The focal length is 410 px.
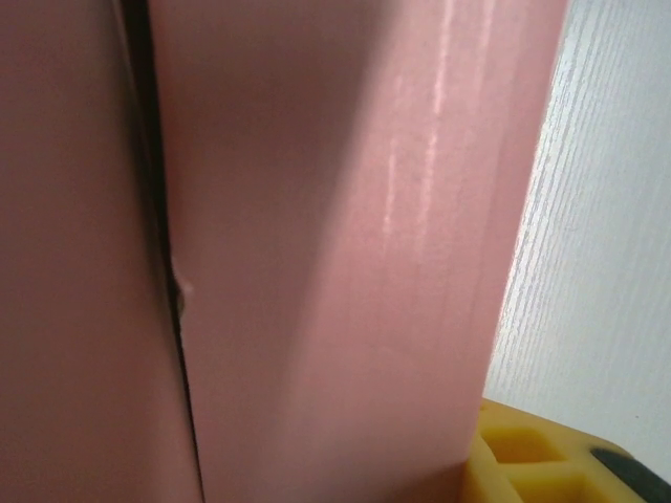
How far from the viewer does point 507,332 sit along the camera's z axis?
16.9 centimetres

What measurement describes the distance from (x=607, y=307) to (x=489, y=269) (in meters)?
0.151

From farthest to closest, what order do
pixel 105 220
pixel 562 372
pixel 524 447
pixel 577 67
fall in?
pixel 562 372, pixel 577 67, pixel 524 447, pixel 105 220

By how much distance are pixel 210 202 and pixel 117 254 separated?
0.014 metres

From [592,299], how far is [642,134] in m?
0.067

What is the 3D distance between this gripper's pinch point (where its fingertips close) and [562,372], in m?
0.127

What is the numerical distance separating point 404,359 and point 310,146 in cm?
3.1

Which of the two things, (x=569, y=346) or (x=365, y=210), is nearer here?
(x=365, y=210)

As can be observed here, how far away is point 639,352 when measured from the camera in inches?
6.88

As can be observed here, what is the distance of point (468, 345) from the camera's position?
0.057m

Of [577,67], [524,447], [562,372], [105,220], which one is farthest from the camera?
[562,372]

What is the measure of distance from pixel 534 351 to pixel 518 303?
0.91 inches

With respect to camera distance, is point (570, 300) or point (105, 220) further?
point (570, 300)

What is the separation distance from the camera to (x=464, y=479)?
0.197 feet

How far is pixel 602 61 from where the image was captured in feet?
0.501

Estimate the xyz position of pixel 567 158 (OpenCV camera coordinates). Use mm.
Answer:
(92, -36, 158)

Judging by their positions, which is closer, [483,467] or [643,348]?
[483,467]

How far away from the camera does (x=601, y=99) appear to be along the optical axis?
0.509ft

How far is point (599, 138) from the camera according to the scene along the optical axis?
0.158 m

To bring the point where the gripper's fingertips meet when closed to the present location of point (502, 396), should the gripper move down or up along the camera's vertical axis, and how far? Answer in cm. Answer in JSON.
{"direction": "down", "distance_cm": 2.7}

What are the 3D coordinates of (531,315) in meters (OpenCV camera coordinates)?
(0.082, 0.027, 0.169)

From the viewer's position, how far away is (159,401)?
57 mm

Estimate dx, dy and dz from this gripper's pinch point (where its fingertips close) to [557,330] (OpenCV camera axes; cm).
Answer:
(9.2, -0.1, 7.8)

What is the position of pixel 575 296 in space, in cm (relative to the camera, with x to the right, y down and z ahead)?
(10.0, 1.8, 16.9)

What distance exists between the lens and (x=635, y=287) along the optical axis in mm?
169

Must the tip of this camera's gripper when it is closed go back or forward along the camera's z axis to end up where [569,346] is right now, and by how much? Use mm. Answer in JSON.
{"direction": "forward", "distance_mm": 79}
